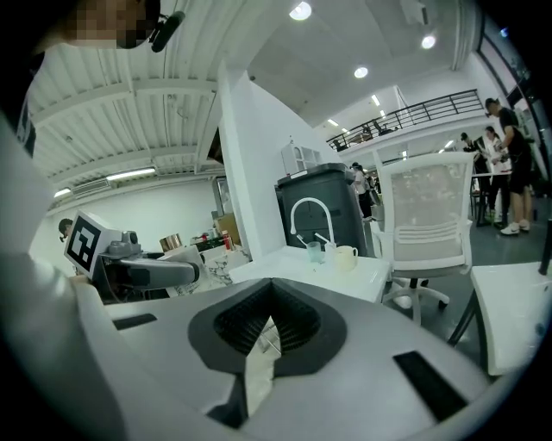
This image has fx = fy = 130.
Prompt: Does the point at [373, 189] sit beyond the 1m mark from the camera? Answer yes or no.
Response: yes

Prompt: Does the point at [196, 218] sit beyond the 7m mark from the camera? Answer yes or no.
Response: no

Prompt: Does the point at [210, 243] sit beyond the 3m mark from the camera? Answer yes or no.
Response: no

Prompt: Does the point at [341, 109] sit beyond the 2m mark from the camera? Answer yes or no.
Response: yes

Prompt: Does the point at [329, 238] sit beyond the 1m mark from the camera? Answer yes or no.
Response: no

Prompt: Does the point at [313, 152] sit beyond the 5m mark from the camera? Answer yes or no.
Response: no

